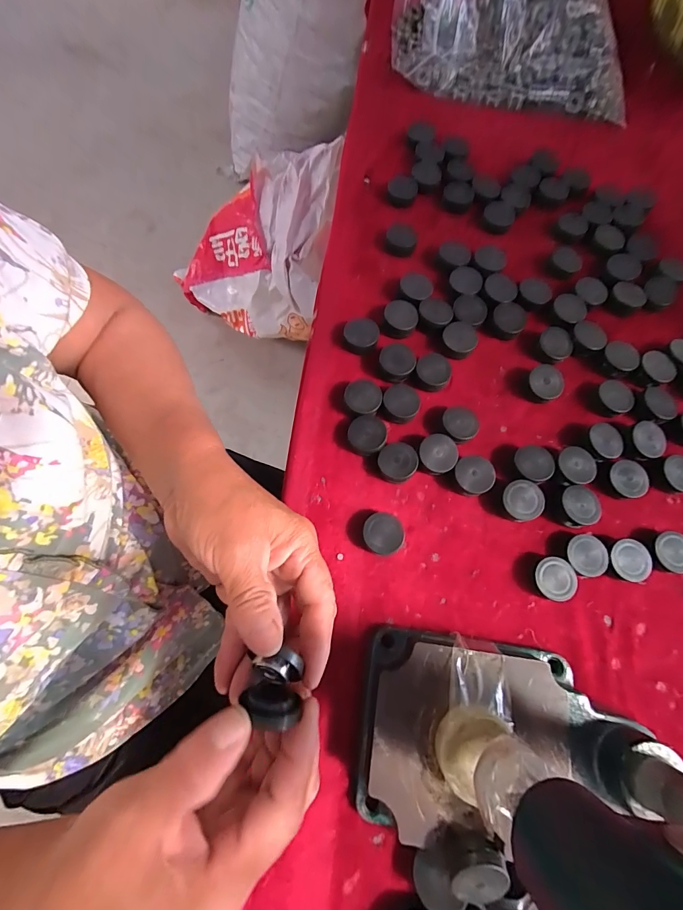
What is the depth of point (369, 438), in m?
0.31
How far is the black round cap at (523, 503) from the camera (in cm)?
30.7
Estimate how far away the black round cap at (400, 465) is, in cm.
31.4
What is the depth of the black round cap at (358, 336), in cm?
34.8
